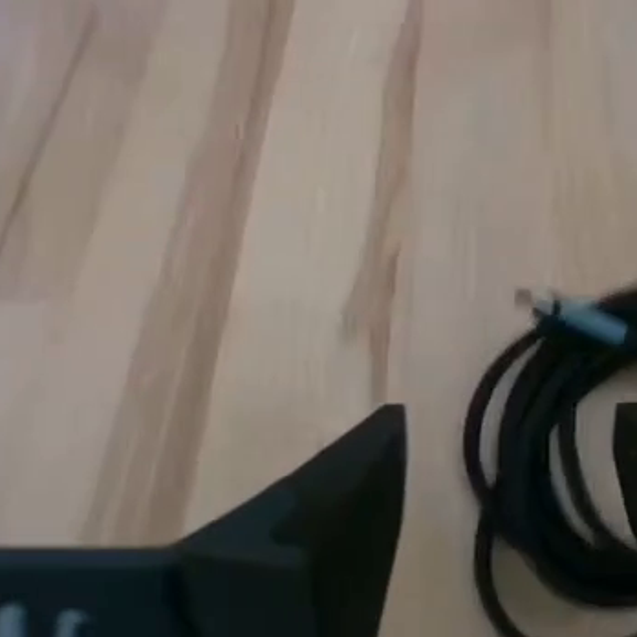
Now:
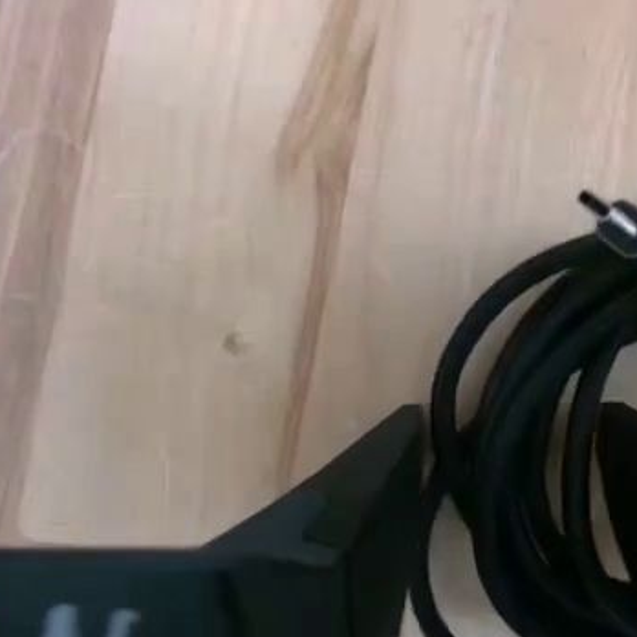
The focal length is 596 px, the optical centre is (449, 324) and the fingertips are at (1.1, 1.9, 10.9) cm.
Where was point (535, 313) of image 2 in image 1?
[520, 380]
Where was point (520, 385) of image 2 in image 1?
[520, 426]
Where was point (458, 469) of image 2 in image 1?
[498, 513]
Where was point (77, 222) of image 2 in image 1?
[215, 380]
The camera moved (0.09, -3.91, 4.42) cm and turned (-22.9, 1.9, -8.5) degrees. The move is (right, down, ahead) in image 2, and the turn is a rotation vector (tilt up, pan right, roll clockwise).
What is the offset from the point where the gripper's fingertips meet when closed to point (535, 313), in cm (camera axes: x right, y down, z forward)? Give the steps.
Match in image 1: (520, 380)
Lens distortion: small
Corrected for the turn = (520, 380) rotated by (22.9, -1.9, 8.5) degrees = (511, 146)
Parallax in y = 146 - 313 = -167 px
Pixels from centre = 146 - 324 = -178 px
Depth = (focal length * move down - pixels from centre * move ahead) / parallax = (596 * (-3.91) - (-178) * 4.42) / (-167) = (-2330.36 - (-786.76)) / (-167) = -1543.6 / (-167) = 9.2 cm
Right of the camera = (x - centre x) * depth / focal length = (535 - 449) * 9.2 / 596 = 1.3 cm
Down from the camera = (y - centre y) * depth / focal length = (313 - 324) * 9.2 / 596 = -0.2 cm
Offset = (right, down, depth) - fingertips = (1.3, -0.2, 9.2) - (1.1, 1.9, 10.9) = (0.2, -2.1, -1.7) cm
Between the fingers? no
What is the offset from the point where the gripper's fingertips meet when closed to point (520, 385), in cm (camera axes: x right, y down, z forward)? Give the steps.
Match in image 1: (520, 426)
Lens distortion: small
Corrected for the turn = (520, 426) rotated by (22.9, -1.9, 8.5) degrees = (502, 193)
Parallax in y = 193 - 385 = -192 px
Pixels from centre = 193 - 324 = -131 px
Depth = (focal length * move down - pixels from centre * move ahead) / parallax = (596 * (-3.91) - (-131) * 4.42) / (-192) = (-2330.36 - (-579.02)) / (-192) = -1751.34 / (-192) = 9.1 cm
Right of the camera = (x - centre x) * depth / focal length = (520 - 449) * 9.1 / 596 = 1.1 cm
Down from the camera = (y - centre y) * depth / focal length = (385 - 324) * 9.1 / 596 = 0.9 cm
Offset = (right, down, depth) - fingertips = (1.1, 0.9, 9.1) - (1.1, 1.9, 10.9) = (0.0, -1.0, -1.8) cm
Between the fingers? maybe
